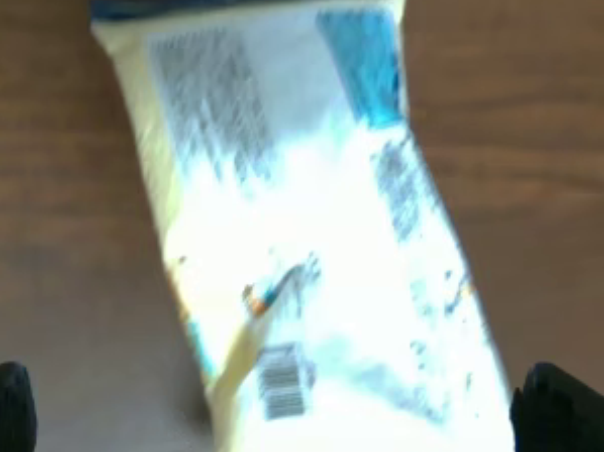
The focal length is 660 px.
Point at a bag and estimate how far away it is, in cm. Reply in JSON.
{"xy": [312, 253], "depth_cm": 24.5}
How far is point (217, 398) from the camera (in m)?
0.240
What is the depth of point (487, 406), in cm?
24.4
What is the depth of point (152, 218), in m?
0.278
